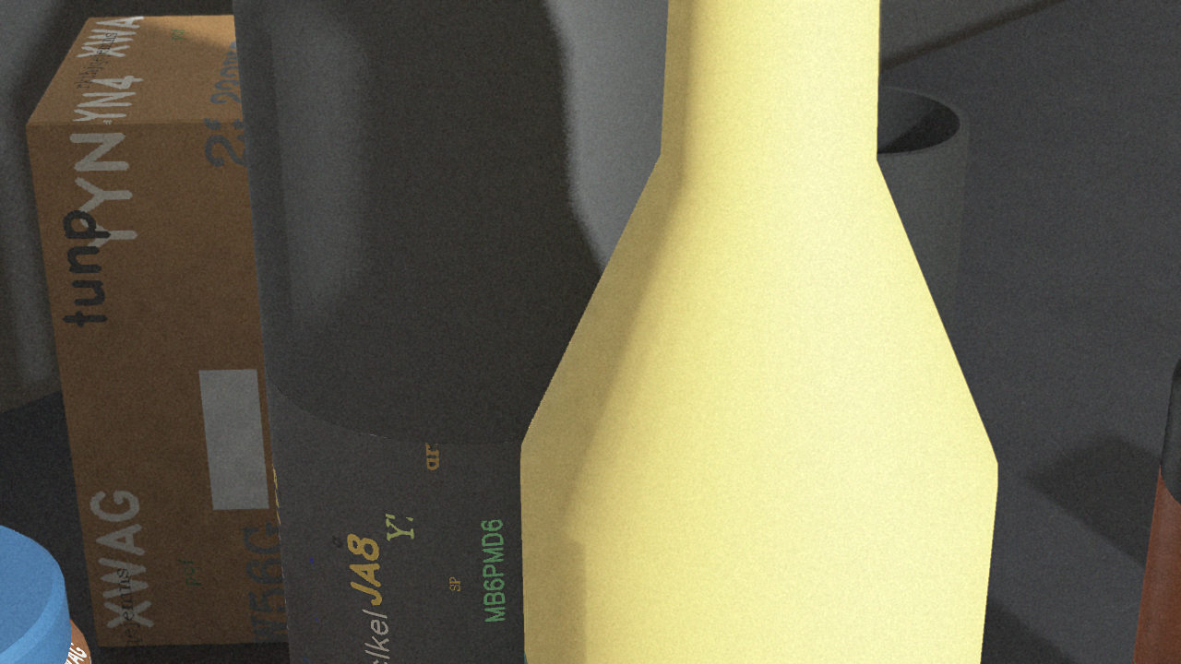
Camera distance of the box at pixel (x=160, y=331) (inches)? 21.7
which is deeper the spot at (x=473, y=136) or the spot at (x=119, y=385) spot at (x=119, y=385)
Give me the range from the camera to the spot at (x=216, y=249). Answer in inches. 21.3
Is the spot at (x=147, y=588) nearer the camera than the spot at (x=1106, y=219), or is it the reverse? spot at (x=147, y=588)
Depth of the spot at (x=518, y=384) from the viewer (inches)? 15.3
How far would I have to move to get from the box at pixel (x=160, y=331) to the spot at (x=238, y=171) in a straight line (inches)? 2.1
